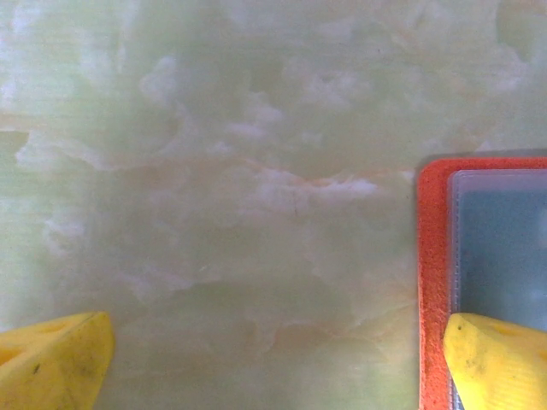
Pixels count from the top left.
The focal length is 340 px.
i need the depth for the surface at (28, 109)
(Unit: centimeters) Number only. 9.7
Camera-to-surface at (352, 133) range (centimeters)? Number only. 10.1
What is the distance between the surface at (352, 133) and the surface at (349, 320), measured point to point (centimeters)? Number only. 5.6
Estimate depth: the surface at (121, 156). (Unit: centimeters) Number only. 9.8
